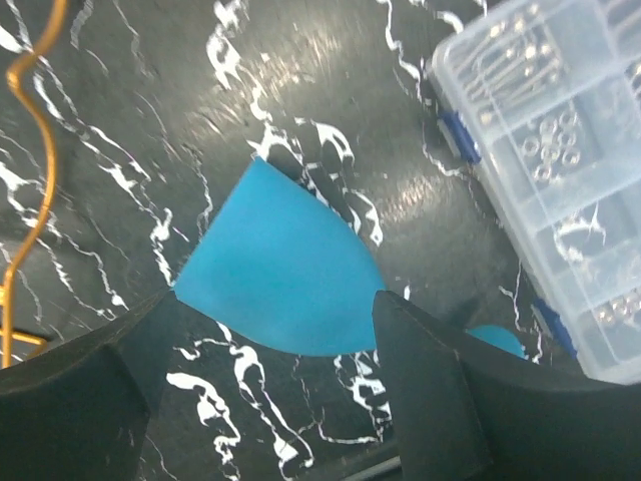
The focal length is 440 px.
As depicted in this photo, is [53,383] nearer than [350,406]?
Yes

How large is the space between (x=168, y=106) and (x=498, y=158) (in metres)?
0.17

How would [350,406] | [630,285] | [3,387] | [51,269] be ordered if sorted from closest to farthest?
[3,387] < [630,285] < [51,269] < [350,406]

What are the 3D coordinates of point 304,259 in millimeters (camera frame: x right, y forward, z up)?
(-7, 195, -8)

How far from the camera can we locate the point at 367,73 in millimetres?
239

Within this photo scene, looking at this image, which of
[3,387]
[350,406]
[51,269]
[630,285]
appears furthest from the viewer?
[350,406]

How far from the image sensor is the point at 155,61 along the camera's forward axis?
23.3 centimetres

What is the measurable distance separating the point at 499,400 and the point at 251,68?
0.701 feet

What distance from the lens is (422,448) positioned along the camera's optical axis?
105 millimetres

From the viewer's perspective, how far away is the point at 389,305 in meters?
0.13

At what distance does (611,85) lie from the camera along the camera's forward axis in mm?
210

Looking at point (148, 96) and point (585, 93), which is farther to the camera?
point (148, 96)

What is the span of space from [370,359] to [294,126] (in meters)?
0.15

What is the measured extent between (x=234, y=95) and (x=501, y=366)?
0.20 m

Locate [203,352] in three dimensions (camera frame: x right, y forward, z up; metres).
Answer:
(-0.077, 0.281, -0.074)

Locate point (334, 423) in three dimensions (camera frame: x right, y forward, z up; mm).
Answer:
(9, 297, -125)

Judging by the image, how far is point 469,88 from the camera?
203 millimetres

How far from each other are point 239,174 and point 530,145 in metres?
0.15

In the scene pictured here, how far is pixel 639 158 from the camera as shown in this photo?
21.9 centimetres

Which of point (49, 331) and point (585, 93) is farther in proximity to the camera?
point (49, 331)

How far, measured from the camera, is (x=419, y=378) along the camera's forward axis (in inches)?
4.18

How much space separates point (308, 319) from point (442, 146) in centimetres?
12.6

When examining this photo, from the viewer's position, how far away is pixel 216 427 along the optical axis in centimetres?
29.7
